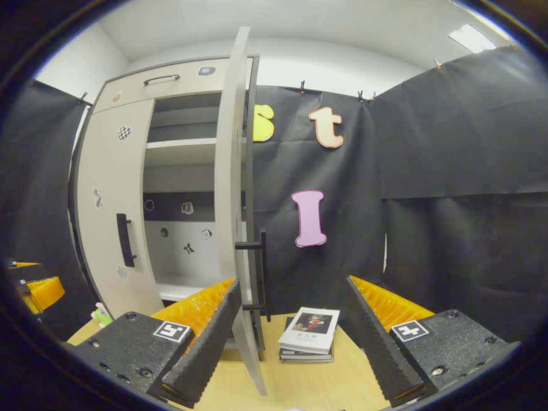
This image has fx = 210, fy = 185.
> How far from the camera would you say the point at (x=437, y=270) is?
66.0 centimeters
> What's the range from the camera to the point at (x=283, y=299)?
102.7 centimeters
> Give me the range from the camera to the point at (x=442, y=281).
61.9 centimeters
